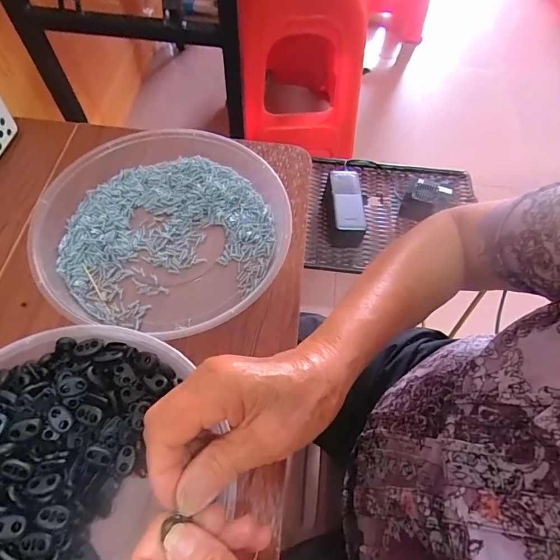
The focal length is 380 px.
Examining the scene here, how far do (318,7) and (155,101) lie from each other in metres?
1.069

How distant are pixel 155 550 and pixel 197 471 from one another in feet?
0.132

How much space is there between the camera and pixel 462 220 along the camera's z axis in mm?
310

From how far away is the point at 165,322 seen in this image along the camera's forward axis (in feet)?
1.149

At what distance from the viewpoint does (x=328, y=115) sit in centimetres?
96.0

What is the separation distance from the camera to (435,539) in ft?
0.828

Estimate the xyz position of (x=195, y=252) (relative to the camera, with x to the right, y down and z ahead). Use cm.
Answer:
(-8.4, -2.7, 37.9)

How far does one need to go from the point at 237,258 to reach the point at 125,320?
118mm

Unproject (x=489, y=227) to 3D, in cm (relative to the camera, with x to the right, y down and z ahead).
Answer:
(15.9, -4.0, 29.0)

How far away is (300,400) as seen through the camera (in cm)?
20.3

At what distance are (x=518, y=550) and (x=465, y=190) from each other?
632mm

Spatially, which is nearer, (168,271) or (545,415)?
(545,415)

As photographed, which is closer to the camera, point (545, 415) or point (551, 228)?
point (545, 415)

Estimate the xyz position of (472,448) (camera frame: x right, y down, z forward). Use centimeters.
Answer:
(12.2, 10.7, 24.2)

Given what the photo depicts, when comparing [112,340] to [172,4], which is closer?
[112,340]

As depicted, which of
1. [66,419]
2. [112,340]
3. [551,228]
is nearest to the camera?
[551,228]

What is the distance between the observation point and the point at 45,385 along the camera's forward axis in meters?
0.283

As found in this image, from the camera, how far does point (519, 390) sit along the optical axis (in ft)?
0.781

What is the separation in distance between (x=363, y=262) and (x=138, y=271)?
0.383 m

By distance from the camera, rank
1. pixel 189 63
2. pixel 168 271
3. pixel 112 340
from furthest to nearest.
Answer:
pixel 189 63
pixel 168 271
pixel 112 340

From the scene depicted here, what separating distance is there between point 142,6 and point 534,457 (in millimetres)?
1801

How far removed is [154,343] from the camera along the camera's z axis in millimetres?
300

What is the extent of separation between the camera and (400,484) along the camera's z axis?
305mm
